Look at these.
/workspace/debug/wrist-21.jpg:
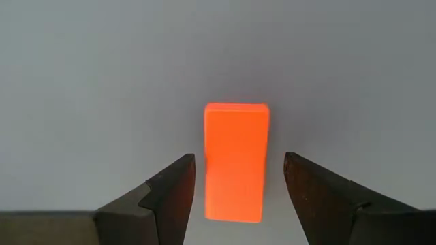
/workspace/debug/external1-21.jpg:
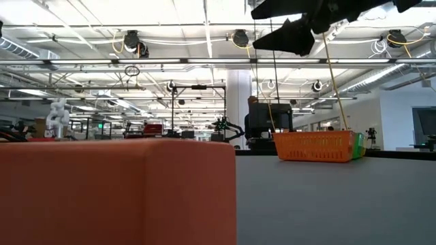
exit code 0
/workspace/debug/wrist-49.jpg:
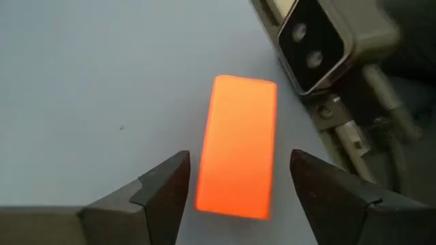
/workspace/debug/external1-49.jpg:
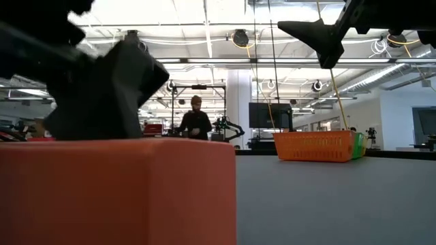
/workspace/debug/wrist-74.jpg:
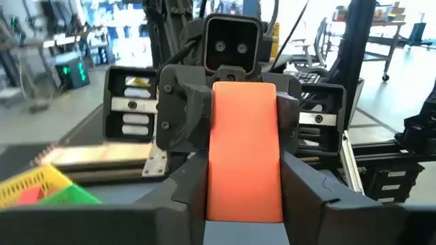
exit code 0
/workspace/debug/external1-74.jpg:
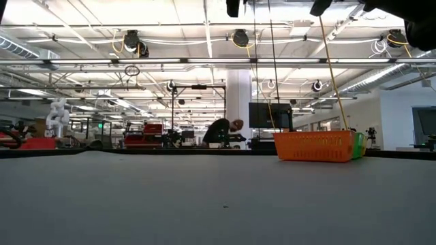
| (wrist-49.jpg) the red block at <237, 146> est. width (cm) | 3.1 |
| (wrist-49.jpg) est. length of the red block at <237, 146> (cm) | 6.1 |
